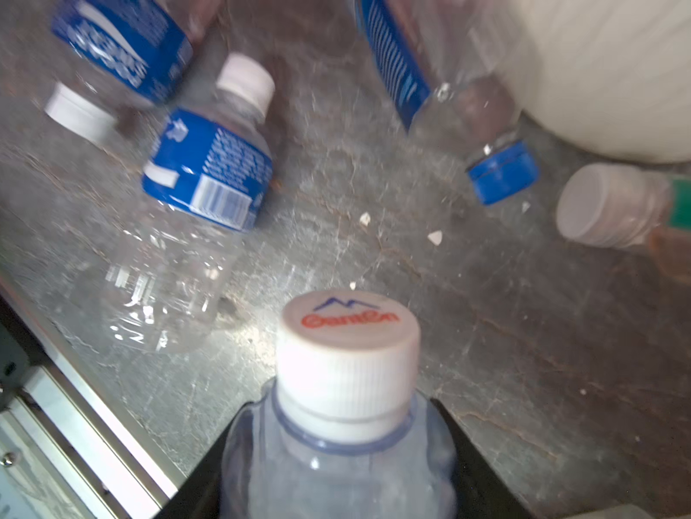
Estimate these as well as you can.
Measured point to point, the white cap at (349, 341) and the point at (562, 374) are 188 mm apart.
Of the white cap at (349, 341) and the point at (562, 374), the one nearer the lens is the white cap at (349, 341).
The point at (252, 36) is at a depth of 209 mm.
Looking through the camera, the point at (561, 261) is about 190 mm away.
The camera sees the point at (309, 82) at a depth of 204 mm.
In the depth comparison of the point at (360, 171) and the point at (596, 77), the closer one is the point at (596, 77).
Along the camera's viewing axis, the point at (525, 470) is 189 mm out.
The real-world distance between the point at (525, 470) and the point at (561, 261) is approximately 125 mm.
